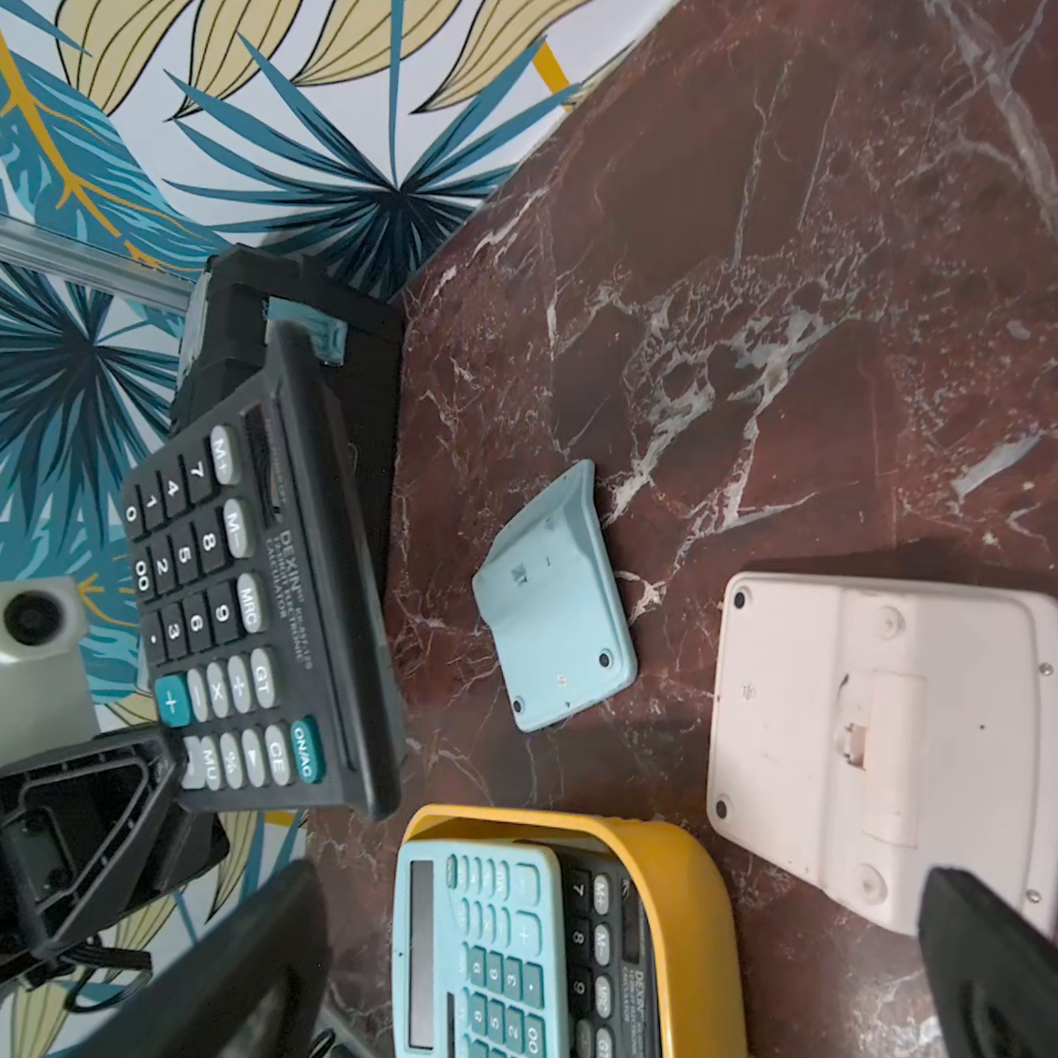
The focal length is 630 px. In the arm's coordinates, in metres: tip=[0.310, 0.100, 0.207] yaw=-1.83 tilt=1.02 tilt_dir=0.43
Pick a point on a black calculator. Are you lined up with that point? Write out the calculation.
Black calculator: pixel (609, 966)
Spot straight below the gripper: (1003, 802)
Gap right in the picture ≈ -0.184 m
Gap up in the picture ≈ -0.085 m
Picture right, in the arm's axes = (cos(yaw), sin(yaw)) = (cos(-1.83), sin(-1.83)) = (-0.256, -0.967)
Picture up, in the arm's axes = (-sin(yaw), cos(yaw)) = (0.967, -0.256)
Move = gap right × picture right + gap up × picture up = -0.184 × (-0.256, -0.967) + (-0.085) × (0.967, -0.256) = (-0.035, 0.200) m
Target = tip + move = (0.310, 0.100) + (-0.035, 0.200) = (0.275, 0.300) m
Length of the move = √((-0.035)² + 0.200²) = 0.203 m
Lined up (within 0.02 m)? 0.203 ≥ 0.02, so no
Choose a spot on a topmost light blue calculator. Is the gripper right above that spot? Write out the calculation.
Topmost light blue calculator: pixel (478, 912)
Spot straight below the gripper: (1003, 802)
Gap right in the picture ≈ -0.268 m
Gap up in the picture ≈ -0.074 m
Picture right, in the arm's axes = (cos(yaw), sin(yaw)) = (cos(-1.83), sin(-1.83)) = (-0.256, -0.967)
Picture up, in the arm's axes = (-sin(yaw), cos(yaw)) = (0.967, -0.256)
Move = gap right × picture right + gap up × picture up = -0.268 × (-0.256, -0.967) + (-0.074) × (0.967, -0.256) = (-0.003, 0.278) m
Target = tip + move = (0.310, 0.100) + (-0.003, 0.278) = (0.307, 0.378) m
Length of the move = √((-0.003)² + 0.278²) = 0.278 m
Lined up (within 0.02 m)? 0.278 ≥ 0.02, so no
